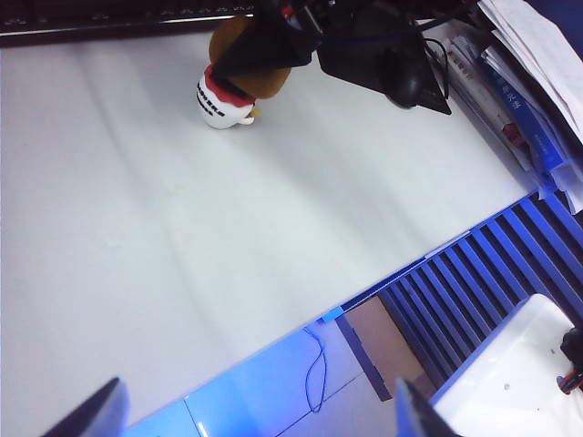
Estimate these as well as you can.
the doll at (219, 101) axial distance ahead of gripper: 30.8 cm.
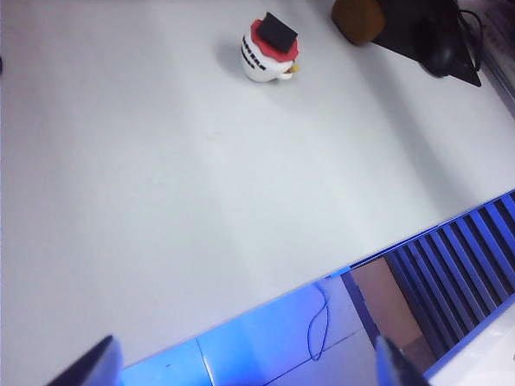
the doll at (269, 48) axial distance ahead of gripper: 31.7 cm.
